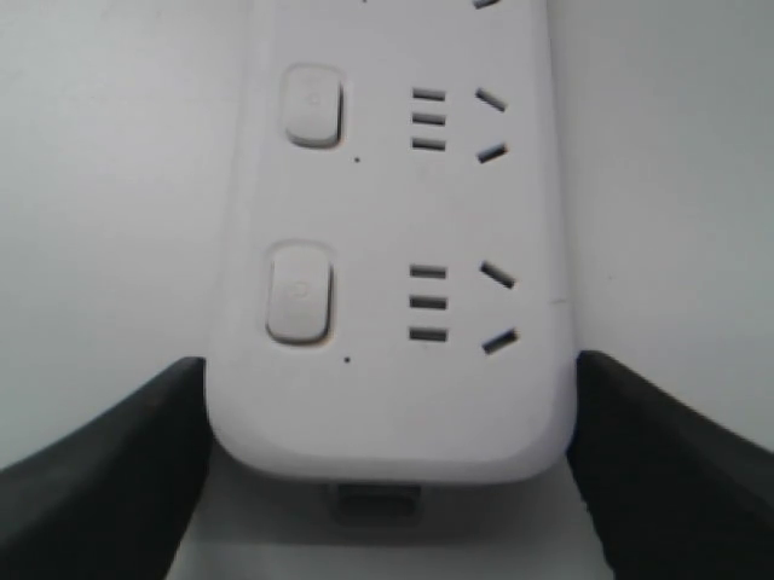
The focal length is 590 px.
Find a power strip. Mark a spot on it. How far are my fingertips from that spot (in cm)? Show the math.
Where the fingertips would meet: at (393, 421), depth ~ 12.0 cm
Power strip: at (393, 338), depth ~ 11.3 cm
Forward = object depth - fingertip depth = 11.3 - 12.0 = -0.7 cm
Right of the fingertips ~ 0.0 cm
Down from the fingertips ~ -1.7 cm
Total distance = sqrt(forward**2 + right**2 + down**2) = sqrt((-0.7)**2 + 0.0**2 + (-1.7)**2) = 1.8 cm
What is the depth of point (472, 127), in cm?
13.1
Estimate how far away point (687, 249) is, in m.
0.163
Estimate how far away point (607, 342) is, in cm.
15.1
